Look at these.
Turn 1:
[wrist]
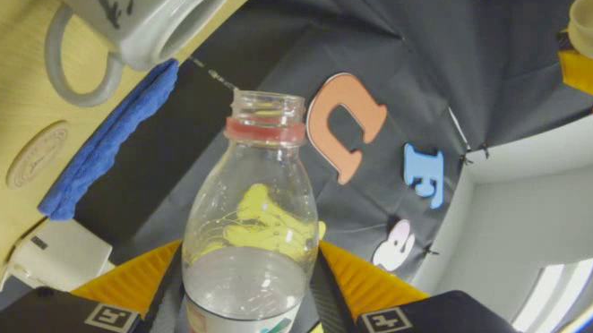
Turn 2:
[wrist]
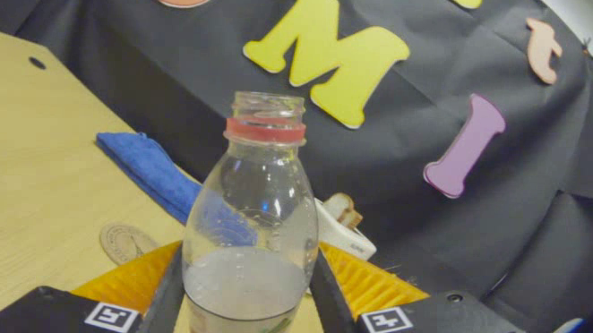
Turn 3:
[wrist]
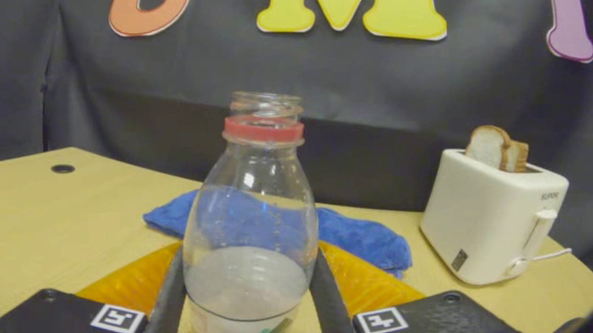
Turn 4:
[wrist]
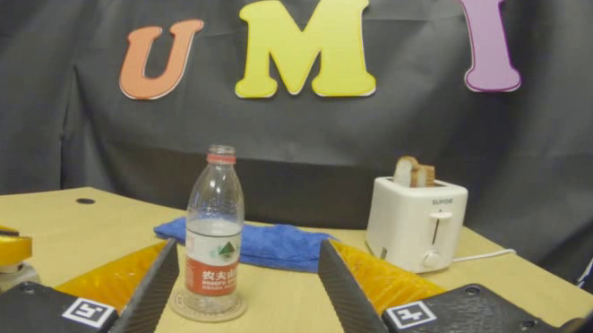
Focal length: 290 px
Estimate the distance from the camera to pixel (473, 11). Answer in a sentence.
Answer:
Relative to the camera, pixel (473, 11) sits at a depth of 47.7 cm.
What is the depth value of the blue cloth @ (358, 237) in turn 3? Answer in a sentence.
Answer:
The blue cloth @ (358, 237) in turn 3 is at a depth of 37.7 cm.
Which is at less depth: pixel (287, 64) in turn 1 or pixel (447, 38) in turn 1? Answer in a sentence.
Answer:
Comparing pixel (287, 64) in turn 1 and pixel (447, 38) in turn 1, the smaller distance from the camera belongs to pixel (287, 64) in turn 1.
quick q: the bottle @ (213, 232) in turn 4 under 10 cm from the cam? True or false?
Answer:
False
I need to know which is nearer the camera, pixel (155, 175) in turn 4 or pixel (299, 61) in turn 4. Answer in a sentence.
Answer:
Between pixel (155, 175) in turn 4 and pixel (299, 61) in turn 4, the one more in the foreground is pixel (299, 61) in turn 4.
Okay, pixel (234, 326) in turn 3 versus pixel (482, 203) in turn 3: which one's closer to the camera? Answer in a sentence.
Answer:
Of pixel (234, 326) in turn 3 and pixel (482, 203) in turn 3, the shallower in depth is pixel (234, 326) in turn 3.
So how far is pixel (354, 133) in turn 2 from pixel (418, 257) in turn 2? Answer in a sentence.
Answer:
A string stretched from pixel (354, 133) in turn 2 to pixel (418, 257) in turn 2 would measure 42.1 cm.
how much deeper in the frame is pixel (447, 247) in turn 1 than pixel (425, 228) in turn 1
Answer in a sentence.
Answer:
Subtracting the depth of pixel (425, 228) in turn 1 from that of pixel (447, 247) in turn 1 gives 78.8 cm.
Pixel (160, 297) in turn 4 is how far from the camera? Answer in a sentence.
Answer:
Seen from the camera, pixel (160, 297) in turn 4 lies at a depth of 10.8 cm.
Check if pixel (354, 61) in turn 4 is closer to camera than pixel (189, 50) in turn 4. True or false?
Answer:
True
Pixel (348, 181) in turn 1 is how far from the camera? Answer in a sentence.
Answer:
Judging by eye, pixel (348, 181) in turn 1 is 96.6 cm from the camera.
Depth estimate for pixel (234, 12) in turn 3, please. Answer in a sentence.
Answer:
The z-distance from the camera to pixel (234, 12) in turn 3 is 50.3 cm.
